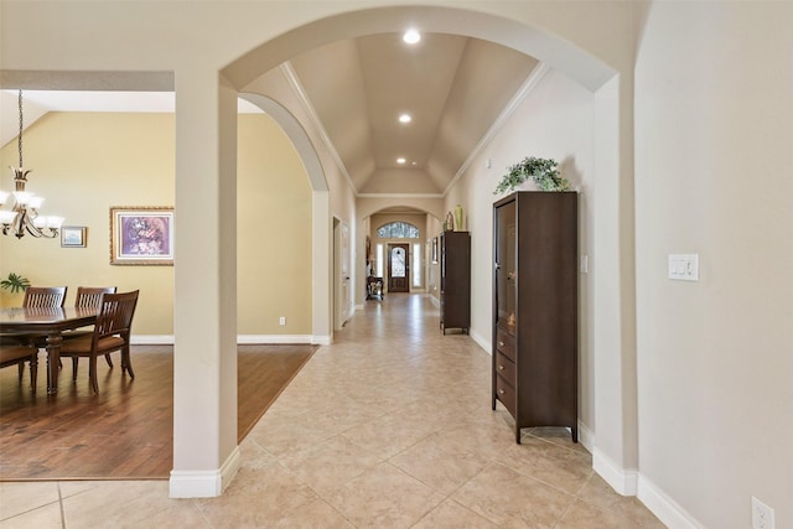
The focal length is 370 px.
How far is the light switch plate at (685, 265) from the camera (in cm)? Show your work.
Edge pixels: (667, 267), (698, 267)
Physical span ≈ 13.7 cm
Span in the image = 698 - 667 = 31 px
Depth = focal length × physical span / span in the image = 370 × 13.7 / 31 = 163.5 cm
